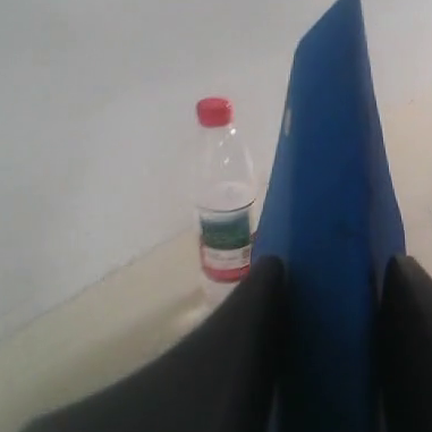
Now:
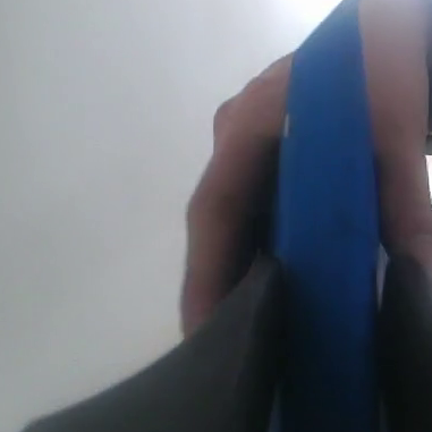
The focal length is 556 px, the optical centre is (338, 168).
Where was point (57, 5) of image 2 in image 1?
out of view
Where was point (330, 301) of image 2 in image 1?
on the gripper
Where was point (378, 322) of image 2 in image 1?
on the gripper
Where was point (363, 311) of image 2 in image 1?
on the gripper
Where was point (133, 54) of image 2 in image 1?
out of view
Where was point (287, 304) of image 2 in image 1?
on the gripper
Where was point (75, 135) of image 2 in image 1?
out of view
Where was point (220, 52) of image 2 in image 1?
out of view
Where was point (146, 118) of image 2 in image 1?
out of view
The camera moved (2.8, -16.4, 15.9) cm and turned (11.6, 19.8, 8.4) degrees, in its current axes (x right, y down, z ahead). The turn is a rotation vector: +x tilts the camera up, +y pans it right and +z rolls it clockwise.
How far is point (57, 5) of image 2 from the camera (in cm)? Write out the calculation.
In image 1: out of view, so can't triangulate
Depth ≈ 59.7 cm
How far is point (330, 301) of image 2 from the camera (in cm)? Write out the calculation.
In image 1: it moves with the camera, so can't triangulate
Depth ≈ 9.4 cm
